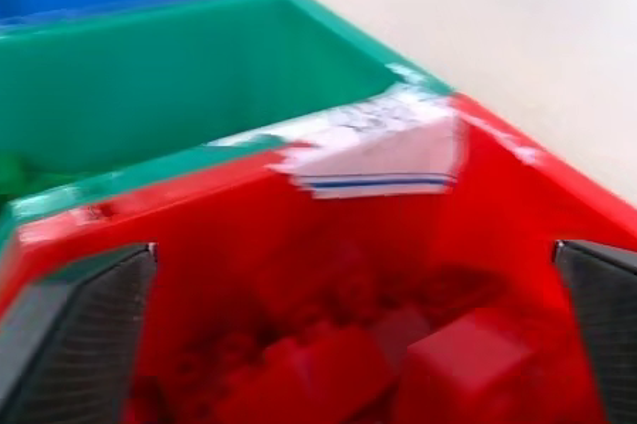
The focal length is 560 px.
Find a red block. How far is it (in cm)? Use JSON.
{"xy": [457, 400], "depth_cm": 13.9}
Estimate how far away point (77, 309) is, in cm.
7.0
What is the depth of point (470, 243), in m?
0.20
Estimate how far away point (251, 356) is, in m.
0.17
